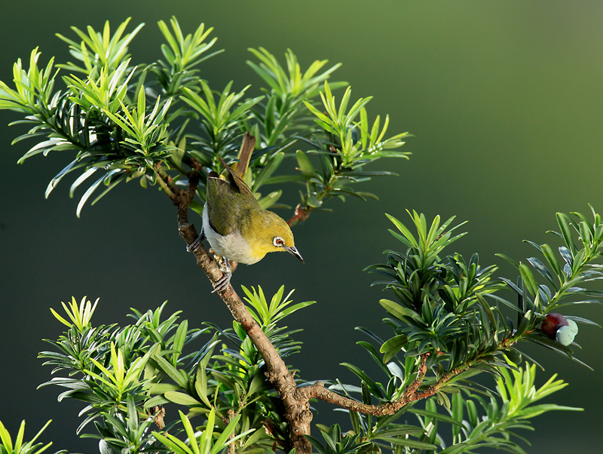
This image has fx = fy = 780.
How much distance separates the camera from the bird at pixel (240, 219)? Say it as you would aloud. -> Fifty-two centimetres.
